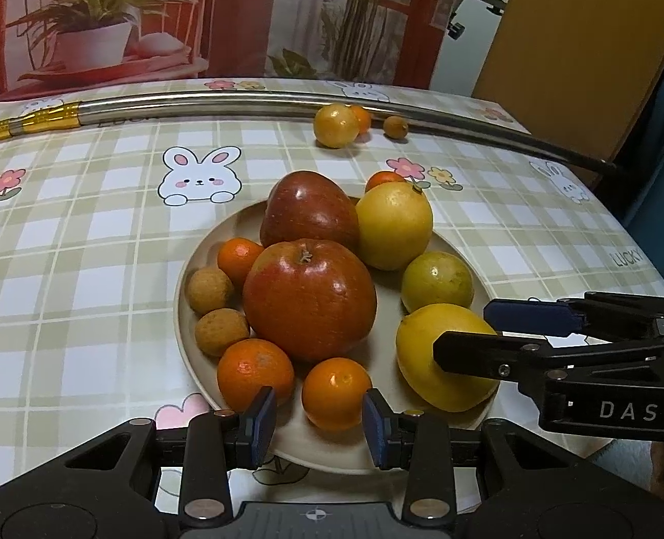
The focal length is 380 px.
farther target (the surface at 339,42, the surface at 561,53): the surface at 339,42
the surface at 278,40 depth: 63.2 cm
depth to the surface at 300,181: 21.9 cm
sensor-to-surface at 537,170 distance: 46.4 cm
sensor-to-surface at 127,51 distance: 53.1 cm
spatial distance the surface at 339,42 to the surface at 127,51: 40.5 cm
